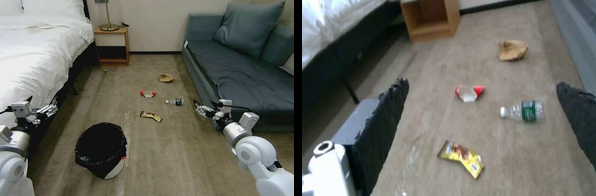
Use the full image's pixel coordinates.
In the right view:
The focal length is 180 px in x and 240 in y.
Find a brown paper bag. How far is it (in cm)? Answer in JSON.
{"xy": [512, 50], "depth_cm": 108.6}
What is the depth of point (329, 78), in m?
0.973
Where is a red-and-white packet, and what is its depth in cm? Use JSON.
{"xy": [470, 92], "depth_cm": 92.6}
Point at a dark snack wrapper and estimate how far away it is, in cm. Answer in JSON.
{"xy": [461, 157], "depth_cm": 69.7}
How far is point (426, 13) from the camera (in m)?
1.811
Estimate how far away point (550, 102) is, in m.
0.809
